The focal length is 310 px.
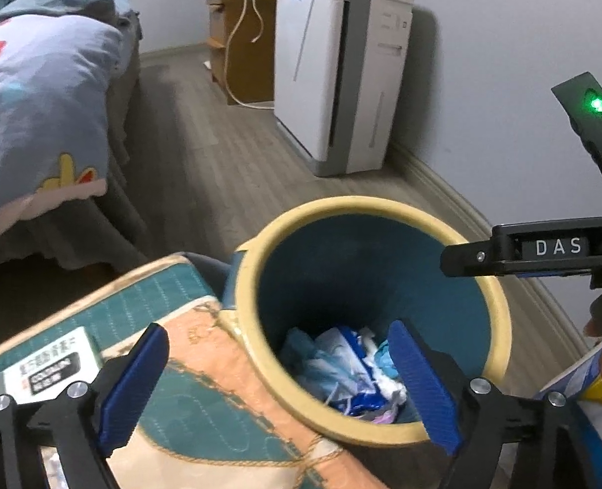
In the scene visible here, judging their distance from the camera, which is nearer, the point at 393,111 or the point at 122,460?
the point at 122,460

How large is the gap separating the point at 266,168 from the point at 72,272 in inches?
23.23

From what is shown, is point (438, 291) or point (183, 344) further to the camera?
point (438, 291)

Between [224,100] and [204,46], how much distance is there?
1649 mm

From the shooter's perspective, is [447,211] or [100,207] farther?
[447,211]

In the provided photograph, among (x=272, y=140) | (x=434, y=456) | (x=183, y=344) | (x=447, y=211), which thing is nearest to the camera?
(x=183, y=344)

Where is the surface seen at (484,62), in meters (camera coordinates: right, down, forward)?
(0.424, -0.408, 0.509)

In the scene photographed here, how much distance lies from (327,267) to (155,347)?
293 millimetres

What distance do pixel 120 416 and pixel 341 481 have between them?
0.572 feet

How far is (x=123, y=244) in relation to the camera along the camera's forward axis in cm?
46.2

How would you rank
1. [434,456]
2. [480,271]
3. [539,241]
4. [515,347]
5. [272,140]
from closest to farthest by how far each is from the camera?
[539,241], [480,271], [434,456], [515,347], [272,140]

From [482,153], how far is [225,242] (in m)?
0.635

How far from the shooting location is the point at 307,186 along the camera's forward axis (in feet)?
2.669

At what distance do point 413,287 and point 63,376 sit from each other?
39.6 cm

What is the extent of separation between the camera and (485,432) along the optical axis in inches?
2.10

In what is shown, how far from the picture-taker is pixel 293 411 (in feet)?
0.601

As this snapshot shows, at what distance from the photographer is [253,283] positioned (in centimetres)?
24.7

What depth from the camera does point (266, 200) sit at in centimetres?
75.7

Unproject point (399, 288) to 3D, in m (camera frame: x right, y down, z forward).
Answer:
(0.133, 0.059, 0.395)

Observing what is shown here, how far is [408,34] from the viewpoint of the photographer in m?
0.612

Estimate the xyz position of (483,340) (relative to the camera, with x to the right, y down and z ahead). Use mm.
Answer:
(181, 94, 253)

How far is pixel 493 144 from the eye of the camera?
576 millimetres

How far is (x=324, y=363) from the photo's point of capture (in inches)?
14.93
